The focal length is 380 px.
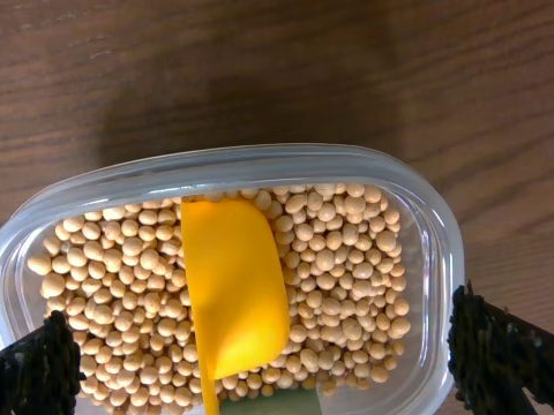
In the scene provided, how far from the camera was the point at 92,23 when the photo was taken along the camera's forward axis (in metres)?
0.158

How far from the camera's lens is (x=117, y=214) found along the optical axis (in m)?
0.128

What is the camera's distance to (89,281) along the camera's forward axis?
0.133 meters

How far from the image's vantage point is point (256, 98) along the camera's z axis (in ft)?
0.575

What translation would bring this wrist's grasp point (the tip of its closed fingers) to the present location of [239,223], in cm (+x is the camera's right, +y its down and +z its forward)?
(-0.6, -2.9, 3.5)

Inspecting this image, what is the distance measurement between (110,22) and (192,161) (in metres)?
0.092

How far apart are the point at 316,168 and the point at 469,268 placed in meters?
0.143

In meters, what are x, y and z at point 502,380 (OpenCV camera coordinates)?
(0.040, 0.031, 0.070)

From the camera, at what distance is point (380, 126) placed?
0.607 ft

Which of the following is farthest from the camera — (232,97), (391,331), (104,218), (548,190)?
(548,190)

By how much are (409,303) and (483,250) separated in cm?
8.8

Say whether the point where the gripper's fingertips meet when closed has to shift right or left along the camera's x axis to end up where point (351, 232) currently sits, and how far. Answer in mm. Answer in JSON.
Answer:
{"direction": "right", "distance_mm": 35}

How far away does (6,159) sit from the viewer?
17.1 cm

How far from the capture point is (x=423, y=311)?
0.149 m

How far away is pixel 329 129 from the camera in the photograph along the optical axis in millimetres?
183

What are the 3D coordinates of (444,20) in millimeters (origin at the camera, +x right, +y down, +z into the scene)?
(76, -85, 174)

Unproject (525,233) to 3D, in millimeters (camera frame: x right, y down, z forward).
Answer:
(135, 14, 212)

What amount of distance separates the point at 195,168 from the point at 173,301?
0.055 meters

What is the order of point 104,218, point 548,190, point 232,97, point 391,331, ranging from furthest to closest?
1. point 548,190
2. point 232,97
3. point 391,331
4. point 104,218

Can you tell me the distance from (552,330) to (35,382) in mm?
270

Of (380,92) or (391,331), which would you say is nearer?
(391,331)

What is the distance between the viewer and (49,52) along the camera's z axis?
16.0 cm

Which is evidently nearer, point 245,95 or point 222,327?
point 222,327

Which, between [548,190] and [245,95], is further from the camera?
[548,190]

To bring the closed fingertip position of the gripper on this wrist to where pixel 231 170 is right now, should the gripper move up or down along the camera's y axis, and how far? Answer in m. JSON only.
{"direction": "up", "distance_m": 0.046}

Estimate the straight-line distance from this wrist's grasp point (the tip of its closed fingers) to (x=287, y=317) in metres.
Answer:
0.046

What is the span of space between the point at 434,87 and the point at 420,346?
0.386 ft
